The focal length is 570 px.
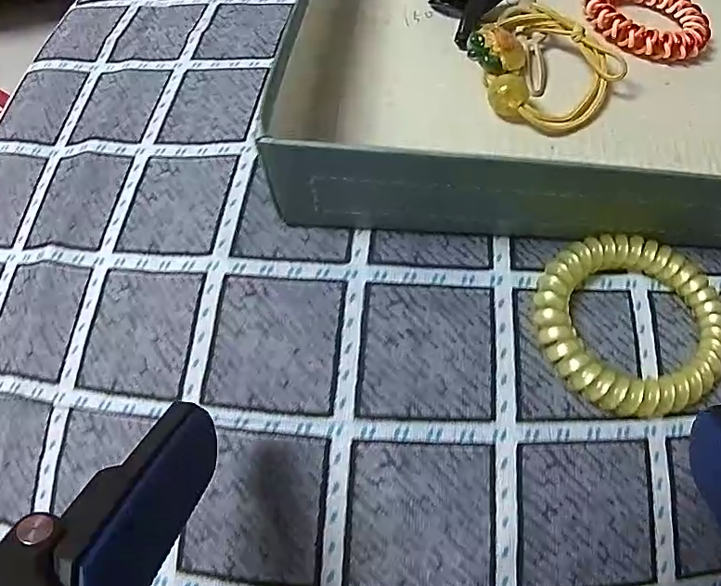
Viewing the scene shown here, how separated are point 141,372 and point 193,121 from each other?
3.54 inches

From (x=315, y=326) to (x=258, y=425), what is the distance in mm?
30

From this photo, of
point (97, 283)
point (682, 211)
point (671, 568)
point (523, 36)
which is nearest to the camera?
point (671, 568)

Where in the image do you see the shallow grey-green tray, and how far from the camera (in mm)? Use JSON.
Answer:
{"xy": [632, 197], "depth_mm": 134}

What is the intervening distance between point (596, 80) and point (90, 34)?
209 mm

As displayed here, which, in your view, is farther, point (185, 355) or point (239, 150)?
point (239, 150)

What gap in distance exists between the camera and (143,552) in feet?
0.27

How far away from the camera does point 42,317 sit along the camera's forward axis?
6.04 inches

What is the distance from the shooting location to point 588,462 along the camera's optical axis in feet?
0.41

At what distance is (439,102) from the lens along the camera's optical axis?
0.18m

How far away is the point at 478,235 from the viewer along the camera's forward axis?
0.520 feet

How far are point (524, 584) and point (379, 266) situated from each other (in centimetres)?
9.0

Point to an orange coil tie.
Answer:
(646, 16)

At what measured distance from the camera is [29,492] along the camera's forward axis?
0.427 ft

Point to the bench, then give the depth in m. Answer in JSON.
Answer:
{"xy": [279, 352], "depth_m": 0.146}

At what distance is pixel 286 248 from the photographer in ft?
0.53

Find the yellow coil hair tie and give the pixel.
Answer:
(632, 324)

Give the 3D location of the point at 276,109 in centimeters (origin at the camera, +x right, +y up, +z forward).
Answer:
(-2.3, 4.9, 14.8)

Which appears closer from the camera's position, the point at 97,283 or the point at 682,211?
the point at 682,211

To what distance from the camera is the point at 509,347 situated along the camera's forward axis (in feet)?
0.47

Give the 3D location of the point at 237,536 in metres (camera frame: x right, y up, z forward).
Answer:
(-0.030, -0.057, 0.125)
